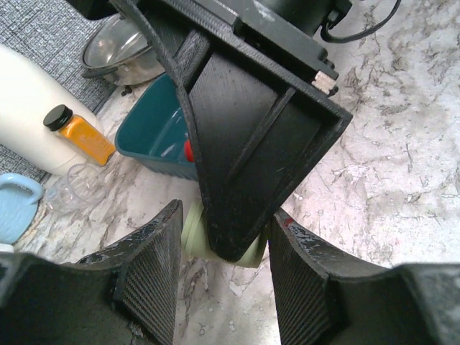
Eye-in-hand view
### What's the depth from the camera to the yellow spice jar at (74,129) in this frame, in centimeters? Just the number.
41.8

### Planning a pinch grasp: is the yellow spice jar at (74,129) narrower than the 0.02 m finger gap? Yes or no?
no

